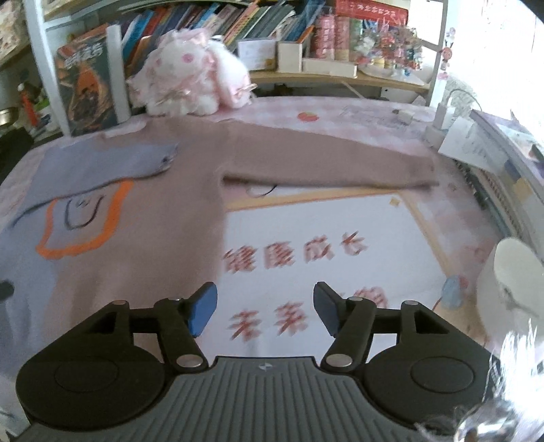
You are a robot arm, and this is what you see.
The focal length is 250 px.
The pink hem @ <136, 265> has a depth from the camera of 22.2cm.
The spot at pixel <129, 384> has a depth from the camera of 4.4cm.
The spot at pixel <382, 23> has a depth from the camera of 41.6cm.
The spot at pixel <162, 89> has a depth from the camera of 40.8cm.
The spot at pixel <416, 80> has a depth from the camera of 50.1cm.
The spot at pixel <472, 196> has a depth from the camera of 28.8cm.
